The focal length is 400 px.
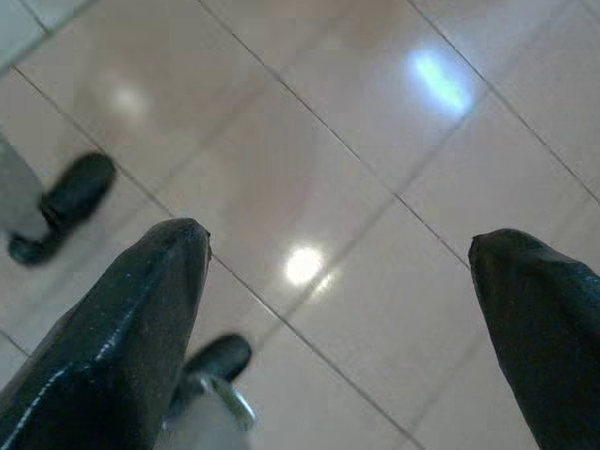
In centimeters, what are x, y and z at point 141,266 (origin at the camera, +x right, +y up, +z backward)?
(-2.8, -0.7, -7.0)

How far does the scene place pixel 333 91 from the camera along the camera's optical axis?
696 mm

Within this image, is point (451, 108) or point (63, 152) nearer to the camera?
point (63, 152)

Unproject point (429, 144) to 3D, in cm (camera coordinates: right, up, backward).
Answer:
(23.6, 14.6, -72.9)

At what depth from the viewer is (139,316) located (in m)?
0.06

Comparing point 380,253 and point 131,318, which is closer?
point 131,318

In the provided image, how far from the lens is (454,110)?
0.75 metres

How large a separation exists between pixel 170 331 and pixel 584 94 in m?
1.01

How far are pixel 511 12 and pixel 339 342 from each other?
0.72 m

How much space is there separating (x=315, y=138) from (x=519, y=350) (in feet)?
2.06

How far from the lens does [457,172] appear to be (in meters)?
0.74

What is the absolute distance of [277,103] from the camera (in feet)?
2.21

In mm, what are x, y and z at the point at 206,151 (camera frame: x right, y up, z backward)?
(-150, 118, -641)

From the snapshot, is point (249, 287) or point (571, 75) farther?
point (571, 75)

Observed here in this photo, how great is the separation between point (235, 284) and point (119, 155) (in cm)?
27.3

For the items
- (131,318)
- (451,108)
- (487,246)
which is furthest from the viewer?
(451,108)

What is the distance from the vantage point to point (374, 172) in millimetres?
705

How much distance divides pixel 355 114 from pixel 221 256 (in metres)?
0.34

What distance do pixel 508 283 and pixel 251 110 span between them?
0.62 metres

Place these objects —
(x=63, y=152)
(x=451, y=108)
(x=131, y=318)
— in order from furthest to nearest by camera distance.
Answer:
(x=451, y=108) → (x=63, y=152) → (x=131, y=318)

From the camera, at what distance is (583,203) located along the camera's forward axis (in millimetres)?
809

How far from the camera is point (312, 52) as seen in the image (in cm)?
69.3

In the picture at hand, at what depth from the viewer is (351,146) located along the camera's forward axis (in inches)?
27.47
